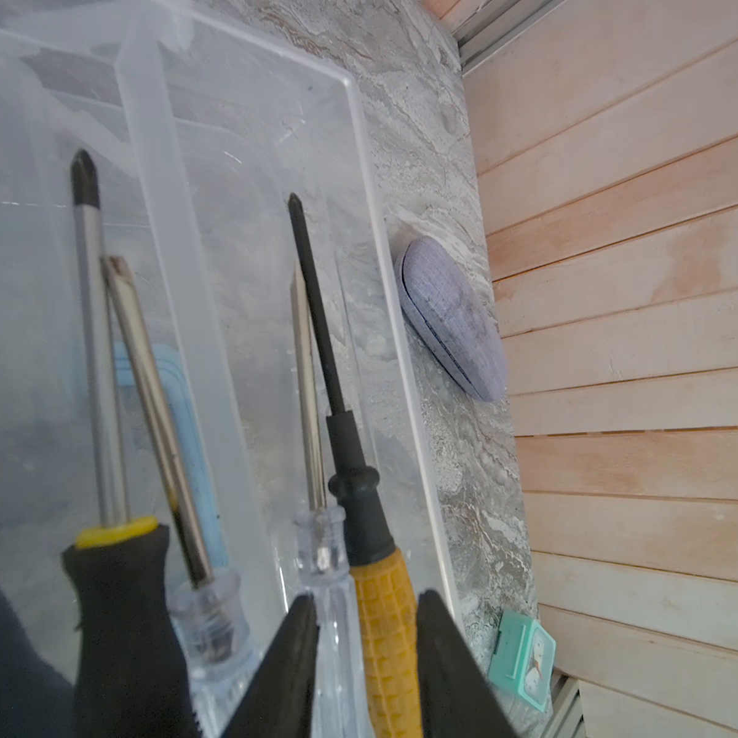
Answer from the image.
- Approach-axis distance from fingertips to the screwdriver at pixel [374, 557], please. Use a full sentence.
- In the pointing direction, the distance still to close between the jaws and the screwdriver at pixel [374, 557] is 2.6 centimeters.
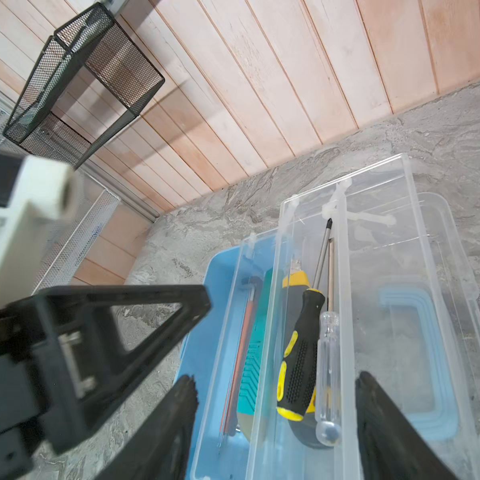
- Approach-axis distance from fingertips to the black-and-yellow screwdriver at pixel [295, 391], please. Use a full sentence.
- In the pointing direction, the distance still to close between the jaws and the black-and-yellow screwdriver at pixel [295, 391] is 5.0 centimeters.
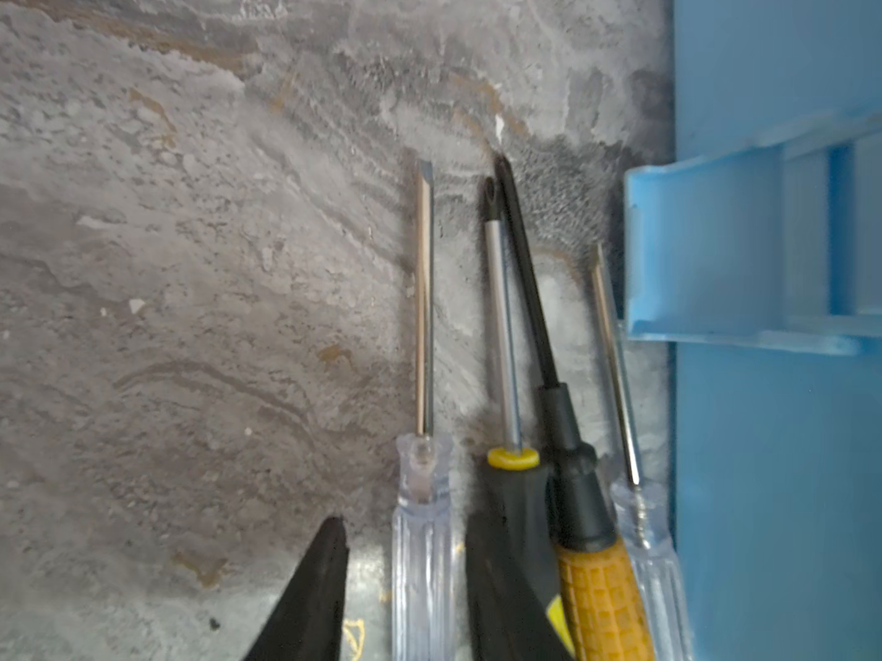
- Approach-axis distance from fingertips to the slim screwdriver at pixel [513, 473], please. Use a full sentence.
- In the pointing direction, the distance still to close between the jaws and the slim screwdriver at pixel [513, 473] is 1.9 centimeters.
